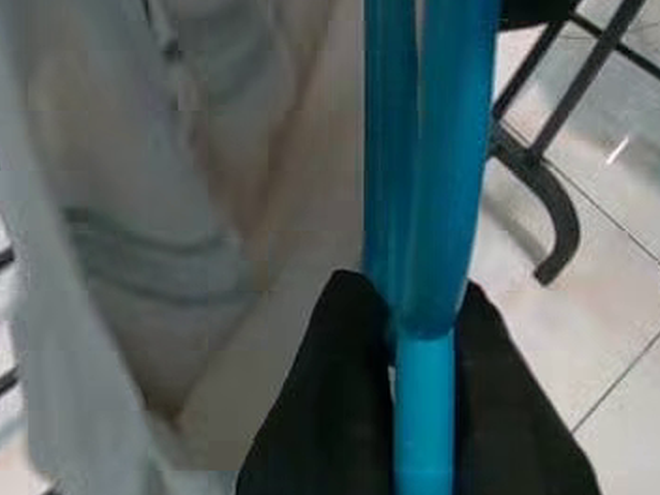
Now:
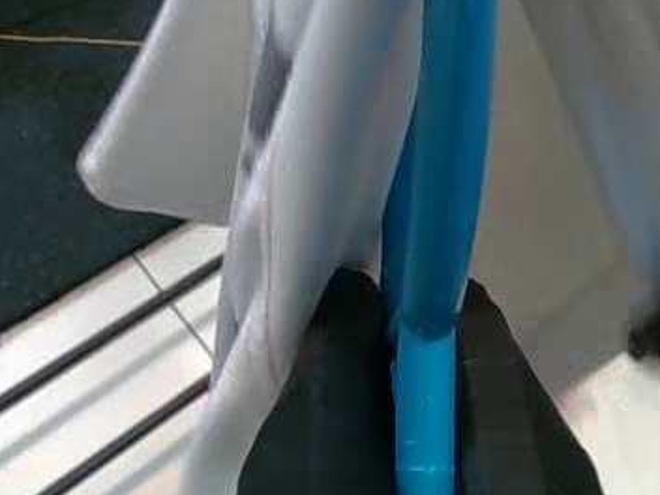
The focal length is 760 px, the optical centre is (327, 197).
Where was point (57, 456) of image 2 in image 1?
out of view
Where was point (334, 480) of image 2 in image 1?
on the gripper
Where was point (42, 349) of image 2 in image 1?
out of view
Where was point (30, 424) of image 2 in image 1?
out of view
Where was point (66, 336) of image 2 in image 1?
out of view
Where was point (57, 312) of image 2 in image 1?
out of view
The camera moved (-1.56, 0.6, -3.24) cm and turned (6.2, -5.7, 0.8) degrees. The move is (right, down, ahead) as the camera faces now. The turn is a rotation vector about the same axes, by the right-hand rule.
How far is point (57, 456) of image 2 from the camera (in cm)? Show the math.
Match in image 1: out of view, so can't triangulate
Estimated depth ≈ 74.1 cm
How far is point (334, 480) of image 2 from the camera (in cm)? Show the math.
Match in image 1: it moves with the camera, so can't triangulate
Estimated depth ≈ 6.3 cm
